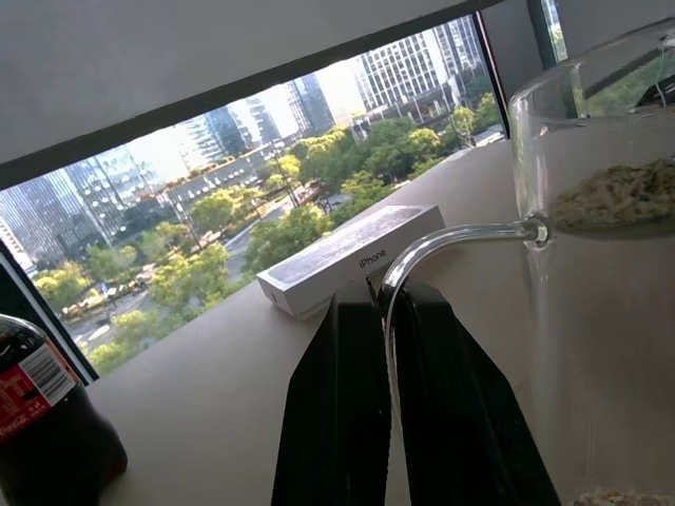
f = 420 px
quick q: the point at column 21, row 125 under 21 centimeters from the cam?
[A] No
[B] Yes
A
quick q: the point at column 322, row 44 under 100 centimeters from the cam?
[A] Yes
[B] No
A
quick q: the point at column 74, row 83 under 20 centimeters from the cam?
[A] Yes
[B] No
B
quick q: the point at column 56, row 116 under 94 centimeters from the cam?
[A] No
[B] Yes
B
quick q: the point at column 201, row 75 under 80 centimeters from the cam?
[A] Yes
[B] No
A
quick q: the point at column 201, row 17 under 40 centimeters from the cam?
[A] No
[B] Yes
A
